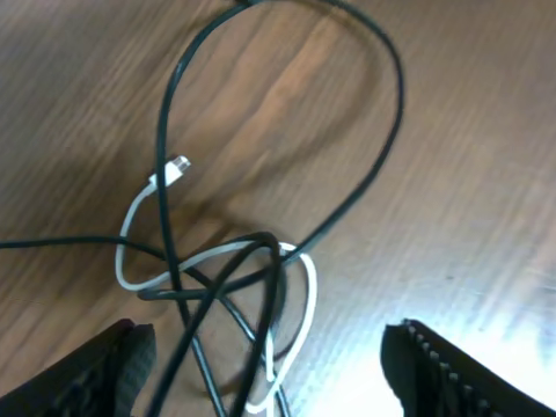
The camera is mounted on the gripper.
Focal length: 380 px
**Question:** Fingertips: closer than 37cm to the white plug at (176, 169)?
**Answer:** Yes.

